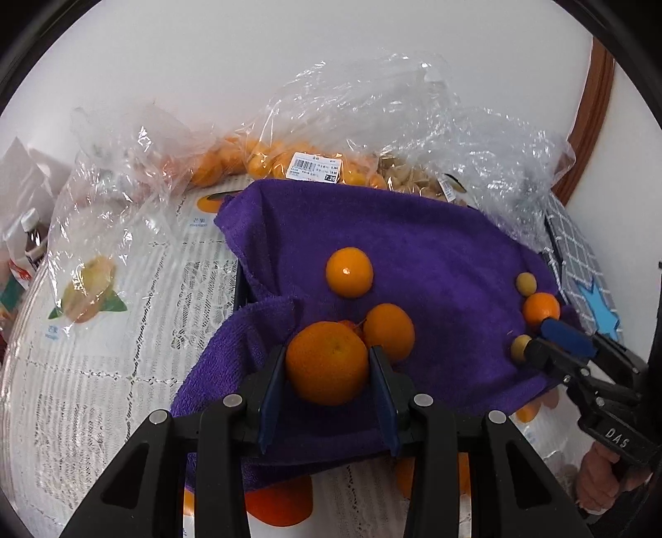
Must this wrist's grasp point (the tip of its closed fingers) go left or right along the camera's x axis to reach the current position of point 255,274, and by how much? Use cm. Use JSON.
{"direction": "left", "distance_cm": 4.4}

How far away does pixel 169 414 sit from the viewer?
0.065 m

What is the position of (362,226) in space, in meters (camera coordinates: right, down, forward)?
(0.033, -0.058, 0.236)

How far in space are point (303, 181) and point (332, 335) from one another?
0.519ft

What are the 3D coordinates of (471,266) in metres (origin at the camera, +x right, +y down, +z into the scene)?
(0.149, -0.022, 0.233)

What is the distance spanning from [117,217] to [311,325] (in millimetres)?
190

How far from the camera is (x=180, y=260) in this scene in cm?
18.1

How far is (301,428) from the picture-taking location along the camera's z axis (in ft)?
0.390

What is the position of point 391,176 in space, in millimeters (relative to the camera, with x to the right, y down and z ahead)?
(82, -142, 295)

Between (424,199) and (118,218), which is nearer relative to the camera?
(118,218)

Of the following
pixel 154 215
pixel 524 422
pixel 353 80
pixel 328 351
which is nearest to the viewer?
pixel 328 351

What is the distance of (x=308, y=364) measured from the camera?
10.3 centimetres

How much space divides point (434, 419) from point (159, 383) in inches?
5.64

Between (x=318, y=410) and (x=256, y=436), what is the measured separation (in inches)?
2.64

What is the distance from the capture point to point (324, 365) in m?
0.102

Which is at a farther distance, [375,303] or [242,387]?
[375,303]

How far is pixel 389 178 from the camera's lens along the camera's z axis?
11.60 inches

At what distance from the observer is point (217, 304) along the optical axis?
163mm

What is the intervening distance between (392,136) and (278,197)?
0.655 ft

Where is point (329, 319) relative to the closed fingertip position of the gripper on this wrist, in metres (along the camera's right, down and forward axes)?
(0.002, -0.014, 0.037)

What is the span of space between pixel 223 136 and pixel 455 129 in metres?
0.311

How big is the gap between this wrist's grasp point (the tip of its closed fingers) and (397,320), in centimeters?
4.6

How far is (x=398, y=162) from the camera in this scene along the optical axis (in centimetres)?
29.6

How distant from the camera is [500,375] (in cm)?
16.0

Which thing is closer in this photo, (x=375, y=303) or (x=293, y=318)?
(x=293, y=318)

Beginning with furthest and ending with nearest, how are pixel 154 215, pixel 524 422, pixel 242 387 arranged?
pixel 154 215
pixel 524 422
pixel 242 387

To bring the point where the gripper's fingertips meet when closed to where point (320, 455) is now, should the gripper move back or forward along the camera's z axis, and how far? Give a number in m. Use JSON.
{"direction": "back", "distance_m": 0.042}
